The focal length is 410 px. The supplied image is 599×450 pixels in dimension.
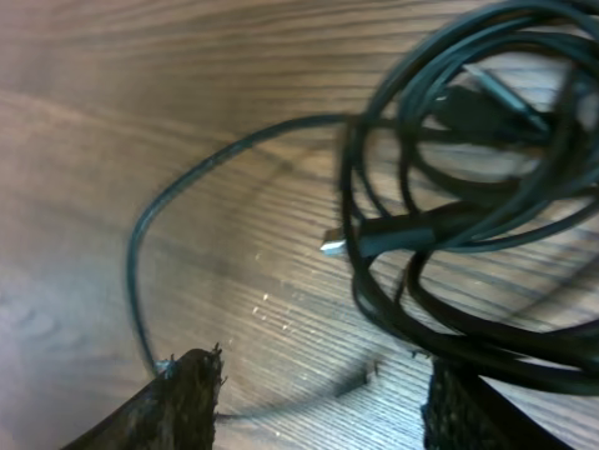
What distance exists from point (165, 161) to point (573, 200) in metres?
0.217

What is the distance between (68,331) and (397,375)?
250mm

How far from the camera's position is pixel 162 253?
26.1cm

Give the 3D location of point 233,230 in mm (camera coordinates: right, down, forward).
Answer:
(-37, 3, 234)

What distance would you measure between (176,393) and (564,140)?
0.518 ft

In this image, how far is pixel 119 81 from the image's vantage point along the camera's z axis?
0.870 feet

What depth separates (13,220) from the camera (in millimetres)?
332

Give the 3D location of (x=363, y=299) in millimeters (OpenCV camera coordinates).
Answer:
(32, 37, 200)

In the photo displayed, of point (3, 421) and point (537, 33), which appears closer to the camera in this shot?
point (537, 33)

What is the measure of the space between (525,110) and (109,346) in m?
0.295

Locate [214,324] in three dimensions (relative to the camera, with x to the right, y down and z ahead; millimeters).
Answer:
(-51, 60, 248)

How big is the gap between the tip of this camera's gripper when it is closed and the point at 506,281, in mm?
112

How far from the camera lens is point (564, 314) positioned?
160 mm

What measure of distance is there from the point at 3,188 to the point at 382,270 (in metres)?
0.311

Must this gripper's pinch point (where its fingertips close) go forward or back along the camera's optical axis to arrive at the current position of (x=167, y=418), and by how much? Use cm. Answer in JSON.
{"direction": "back", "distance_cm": 2.8}

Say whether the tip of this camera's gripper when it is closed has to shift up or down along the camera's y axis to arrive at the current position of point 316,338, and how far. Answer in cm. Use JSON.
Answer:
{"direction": "down", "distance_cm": 2.6}

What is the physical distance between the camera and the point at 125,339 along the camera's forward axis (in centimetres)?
28.5

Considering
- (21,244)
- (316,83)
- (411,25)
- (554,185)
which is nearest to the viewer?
(554,185)

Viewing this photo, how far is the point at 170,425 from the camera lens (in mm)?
68

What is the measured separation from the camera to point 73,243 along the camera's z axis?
0.301m

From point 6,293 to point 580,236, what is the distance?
1.323 ft

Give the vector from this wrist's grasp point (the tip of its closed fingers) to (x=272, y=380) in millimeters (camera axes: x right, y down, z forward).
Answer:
(-22, 54, 137)

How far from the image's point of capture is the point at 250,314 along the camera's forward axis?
9.23 inches

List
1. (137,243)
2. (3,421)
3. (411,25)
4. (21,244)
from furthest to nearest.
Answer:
(3,421), (21,244), (137,243), (411,25)

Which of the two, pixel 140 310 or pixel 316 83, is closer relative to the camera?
pixel 316 83

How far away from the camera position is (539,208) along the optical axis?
0.155 meters
